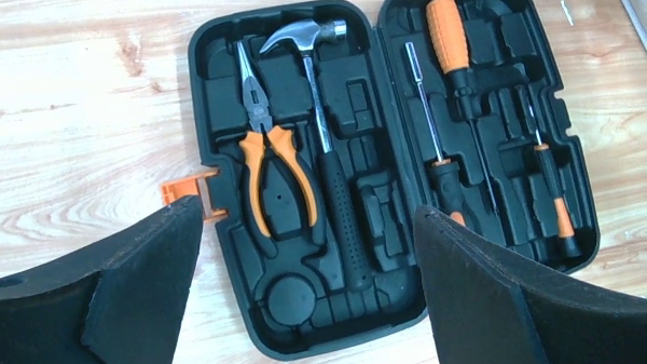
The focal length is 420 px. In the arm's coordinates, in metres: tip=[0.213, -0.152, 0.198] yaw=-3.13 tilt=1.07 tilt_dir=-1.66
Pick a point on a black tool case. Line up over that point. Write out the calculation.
Black tool case: pixel (300, 311)
Going straight down, the gripper lands at: (268, 225)
Error right in the picture ≈ 0.026 m
Error up in the picture ≈ -0.061 m
Picture right, in the arm's axes = (cos(yaw), sin(yaw)) = (cos(-3.13), sin(-3.13)) = (-1.000, -0.012)
Picture up, in the arm's axes = (-sin(yaw), cos(yaw)) = (0.012, -1.000)
Move = error right · picture right + error up · picture up = 0.026 · (-1.000, -0.012) + (-0.061) · (0.012, -1.000) = (-0.027, 0.061) m
Goal = tip + move = (0.213, -0.152) + (-0.027, 0.061) = (0.186, -0.091) m
Length of the move = √((-0.027)² + 0.061²) = 0.067 m
Lined up before the move (within 0.02 m)? 0.067 ≥ 0.02, so no
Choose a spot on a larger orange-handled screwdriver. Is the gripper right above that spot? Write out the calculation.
Larger orange-handled screwdriver: pixel (446, 30)
Going straight down, the gripper lands at: (268, 225)
Error right in the picture ≈ 0.139 m
Error up in the picture ≈ 0.160 m
Picture right, in the arm's axes = (cos(yaw), sin(yaw)) = (cos(-3.13), sin(-3.13)) = (-1.000, -0.012)
Picture up, in the arm's axes = (-sin(yaw), cos(yaw)) = (0.012, -1.000)
Move = error right · picture right + error up · picture up = 0.139 · (-1.000, -0.012) + 0.160 · (0.012, -1.000) = (-0.137, -0.162) m
Goal = tip + move = (0.213, -0.152) + (-0.137, -0.162) = (0.076, -0.314) m
Length of the move = √((-0.137)² + (-0.162)²) = 0.212 m
Lined up (within 0.02 m)? 0.212 ≥ 0.02, so no
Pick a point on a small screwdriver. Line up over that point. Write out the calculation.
Small screwdriver: pixel (444, 171)
Going straight down, the gripper lands at: (268, 225)
Error right in the picture ≈ 0.134 m
Error up in the picture ≈ 0.044 m
Picture right, in the arm's axes = (cos(yaw), sin(yaw)) = (cos(-3.13), sin(-3.13)) = (-1.000, -0.012)
Picture up, in the arm's axes = (-sin(yaw), cos(yaw)) = (0.012, -1.000)
Move = error right · picture right + error up · picture up = 0.134 · (-1.000, -0.012) + 0.044 · (0.012, -1.000) = (-0.133, -0.046) m
Goal = tip + move = (0.213, -0.152) + (-0.133, -0.046) = (0.080, -0.198) m
Length of the move = √((-0.133)² + (-0.046)²) = 0.141 m
Lined up before the move (within 0.02 m)? 0.141 ≥ 0.02, so no
